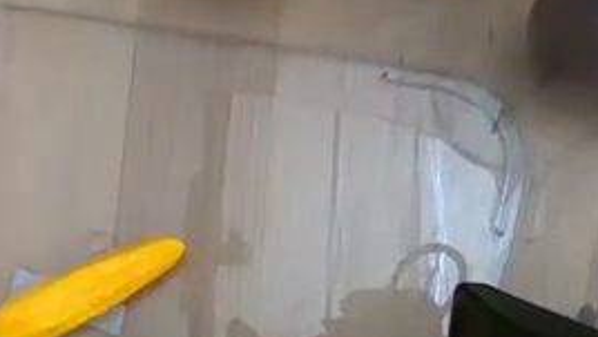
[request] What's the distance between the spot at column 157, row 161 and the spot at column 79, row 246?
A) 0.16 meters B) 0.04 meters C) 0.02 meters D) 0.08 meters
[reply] B) 0.04 meters
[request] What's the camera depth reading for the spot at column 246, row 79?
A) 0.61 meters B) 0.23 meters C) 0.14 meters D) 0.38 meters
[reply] B) 0.23 meters
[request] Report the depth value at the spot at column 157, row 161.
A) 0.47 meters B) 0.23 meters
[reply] B) 0.23 meters
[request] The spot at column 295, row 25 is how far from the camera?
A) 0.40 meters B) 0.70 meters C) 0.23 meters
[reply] C) 0.23 meters
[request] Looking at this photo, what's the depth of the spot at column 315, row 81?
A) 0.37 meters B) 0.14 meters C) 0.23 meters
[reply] C) 0.23 meters
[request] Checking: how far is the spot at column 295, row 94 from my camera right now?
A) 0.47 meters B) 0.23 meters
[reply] B) 0.23 meters
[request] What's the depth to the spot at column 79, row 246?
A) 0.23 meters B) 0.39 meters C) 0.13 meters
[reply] A) 0.23 meters
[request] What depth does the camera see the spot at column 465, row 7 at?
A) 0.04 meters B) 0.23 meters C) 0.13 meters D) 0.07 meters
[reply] B) 0.23 meters
